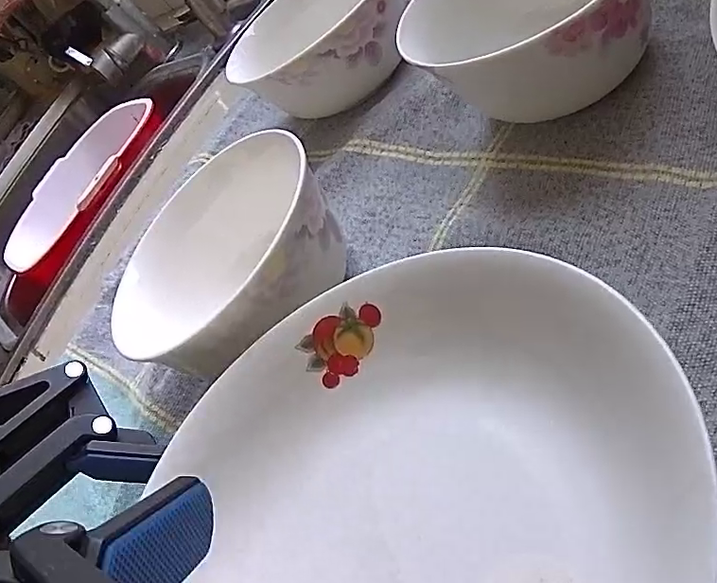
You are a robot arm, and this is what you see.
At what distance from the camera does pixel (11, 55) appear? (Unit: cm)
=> 113.1 centimeters
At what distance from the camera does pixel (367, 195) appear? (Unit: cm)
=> 31.7 centimeters
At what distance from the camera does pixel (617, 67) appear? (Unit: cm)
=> 24.4 centimeters
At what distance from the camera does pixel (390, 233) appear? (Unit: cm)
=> 29.7 centimeters
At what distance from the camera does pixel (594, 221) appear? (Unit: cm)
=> 23.2 centimeters
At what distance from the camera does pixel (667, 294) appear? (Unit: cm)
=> 19.6 centimeters
